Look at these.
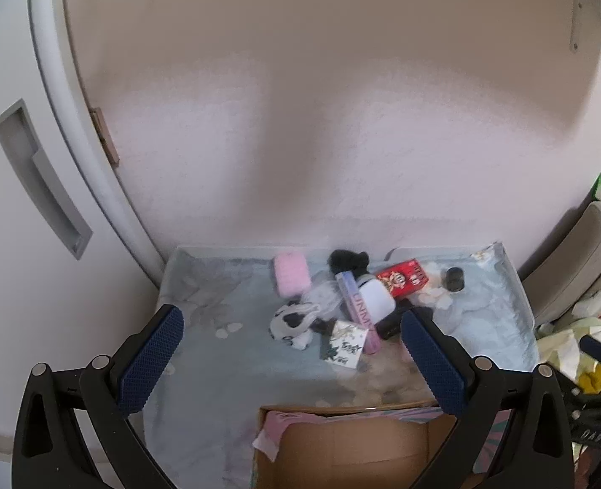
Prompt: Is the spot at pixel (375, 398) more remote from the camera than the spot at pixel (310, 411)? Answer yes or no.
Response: Yes

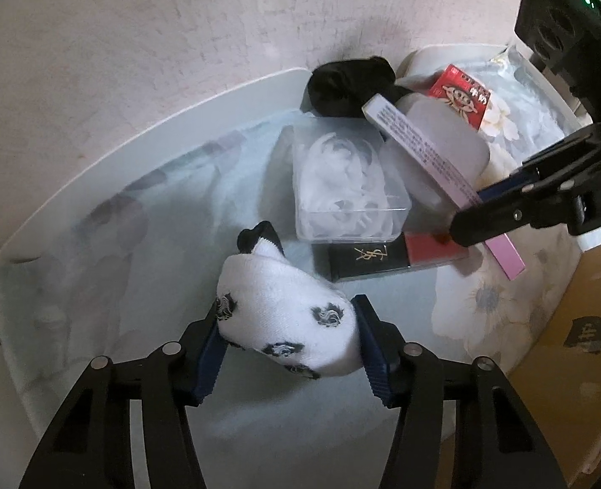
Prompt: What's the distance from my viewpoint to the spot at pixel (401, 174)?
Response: 0.140 m

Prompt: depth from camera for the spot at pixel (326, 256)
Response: 0.149 m

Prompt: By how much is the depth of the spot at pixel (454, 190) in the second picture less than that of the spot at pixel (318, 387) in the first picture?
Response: 0.215 m

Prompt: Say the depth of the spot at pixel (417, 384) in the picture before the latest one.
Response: 0.317 m

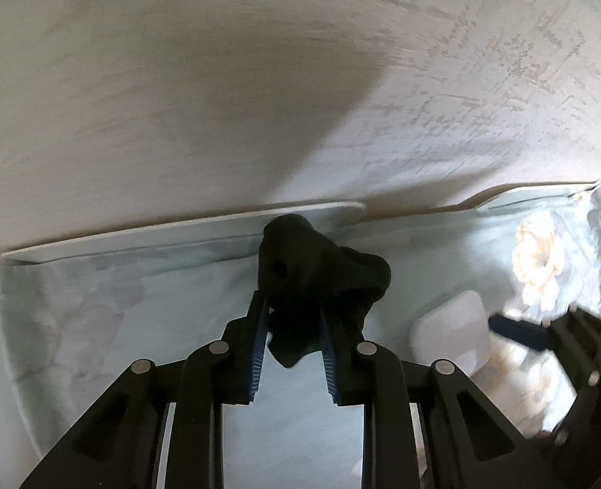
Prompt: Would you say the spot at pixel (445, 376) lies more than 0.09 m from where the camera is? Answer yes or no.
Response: No

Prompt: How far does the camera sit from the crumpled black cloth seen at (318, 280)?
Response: 0.108 m

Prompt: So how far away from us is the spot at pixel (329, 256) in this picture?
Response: 0.111 m

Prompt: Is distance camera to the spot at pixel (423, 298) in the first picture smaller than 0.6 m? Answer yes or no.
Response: Yes

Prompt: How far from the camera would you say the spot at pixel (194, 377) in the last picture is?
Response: 0.061 m

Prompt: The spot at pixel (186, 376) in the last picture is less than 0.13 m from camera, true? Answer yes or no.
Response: Yes

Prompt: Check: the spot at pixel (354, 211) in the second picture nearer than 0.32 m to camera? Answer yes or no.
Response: Yes

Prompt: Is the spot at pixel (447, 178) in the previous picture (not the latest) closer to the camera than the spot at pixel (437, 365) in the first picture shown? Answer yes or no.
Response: No

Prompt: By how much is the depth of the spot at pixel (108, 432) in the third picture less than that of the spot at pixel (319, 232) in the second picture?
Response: 0.091 m

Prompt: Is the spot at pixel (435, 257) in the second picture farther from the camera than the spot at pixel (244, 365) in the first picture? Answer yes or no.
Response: No

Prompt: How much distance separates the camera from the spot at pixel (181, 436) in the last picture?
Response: 0.043 m

